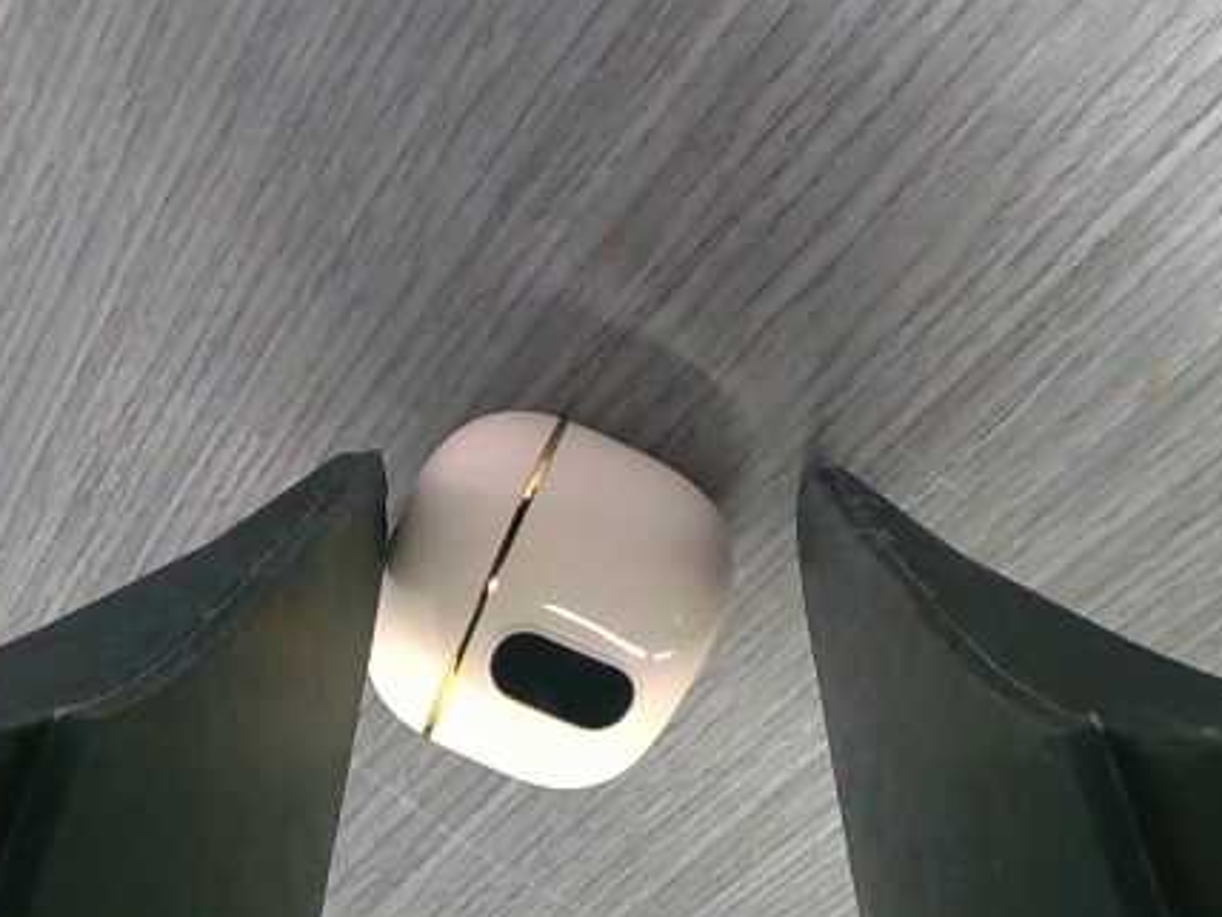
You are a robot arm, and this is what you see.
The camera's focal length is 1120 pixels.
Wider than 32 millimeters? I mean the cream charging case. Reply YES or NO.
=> YES
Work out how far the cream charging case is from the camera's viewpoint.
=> The camera is 137 millimeters from the cream charging case.
